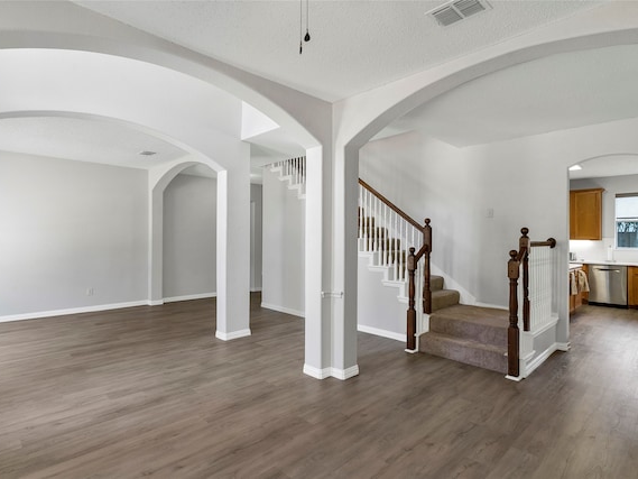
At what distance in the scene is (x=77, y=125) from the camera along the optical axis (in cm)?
453

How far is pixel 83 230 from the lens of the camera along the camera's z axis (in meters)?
6.60

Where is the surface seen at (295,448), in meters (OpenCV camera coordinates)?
(-0.16, 1.40, 2.39)

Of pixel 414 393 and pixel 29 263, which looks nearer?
pixel 414 393

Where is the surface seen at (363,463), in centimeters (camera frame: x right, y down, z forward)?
(28, 140, 224)

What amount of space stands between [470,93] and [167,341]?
15.4 ft

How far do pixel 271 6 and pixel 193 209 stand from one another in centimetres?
668

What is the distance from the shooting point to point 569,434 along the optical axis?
263cm

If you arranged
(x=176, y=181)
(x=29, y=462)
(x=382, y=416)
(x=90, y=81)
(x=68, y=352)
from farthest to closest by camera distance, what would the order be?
(x=176, y=181), (x=68, y=352), (x=90, y=81), (x=382, y=416), (x=29, y=462)

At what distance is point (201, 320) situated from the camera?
606 cm

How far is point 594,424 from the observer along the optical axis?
278cm

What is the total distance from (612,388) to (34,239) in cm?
827

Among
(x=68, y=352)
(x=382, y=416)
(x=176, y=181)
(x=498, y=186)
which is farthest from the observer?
(x=176, y=181)

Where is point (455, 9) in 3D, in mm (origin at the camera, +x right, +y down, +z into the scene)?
(801, -1350, 2131)

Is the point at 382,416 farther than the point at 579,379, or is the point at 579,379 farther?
the point at 579,379

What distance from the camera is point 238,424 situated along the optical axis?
268cm

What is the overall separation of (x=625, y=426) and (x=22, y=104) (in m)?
5.75

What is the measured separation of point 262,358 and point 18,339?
3.61 m

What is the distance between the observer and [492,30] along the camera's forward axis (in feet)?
7.80

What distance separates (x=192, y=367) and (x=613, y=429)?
3743 mm

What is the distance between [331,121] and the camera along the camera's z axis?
3681 millimetres

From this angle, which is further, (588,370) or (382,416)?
(588,370)

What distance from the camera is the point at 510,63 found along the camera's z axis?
2.64 metres
